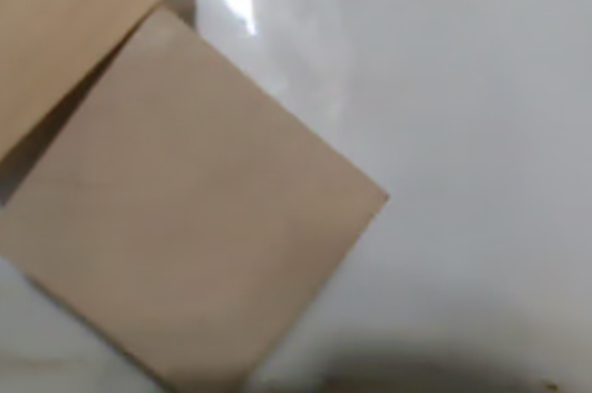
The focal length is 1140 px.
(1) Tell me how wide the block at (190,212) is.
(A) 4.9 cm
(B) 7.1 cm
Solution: (A) 4.9 cm
